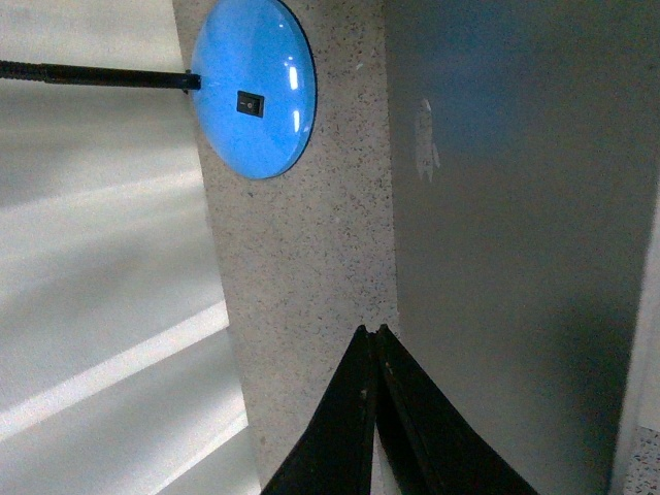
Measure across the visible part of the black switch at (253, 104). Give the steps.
True size: about 2.0 cm
Edges: (237, 100), (263, 107)
Apparent size = sqrt((263 - 237)^2 + (107 - 100)^2) = 27 px
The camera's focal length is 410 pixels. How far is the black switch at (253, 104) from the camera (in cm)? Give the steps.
Distance from the camera = focal length * true size / apparent size = 410 * 2.0 / 27 = 30.4 cm
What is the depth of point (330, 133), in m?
0.29
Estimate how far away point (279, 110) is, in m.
0.29
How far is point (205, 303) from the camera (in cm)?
44.6
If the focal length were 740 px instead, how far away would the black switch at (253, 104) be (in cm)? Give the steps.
Distance from the camera = focal length * true size / apparent size = 740 * 2.0 / 27 = 54.8 cm
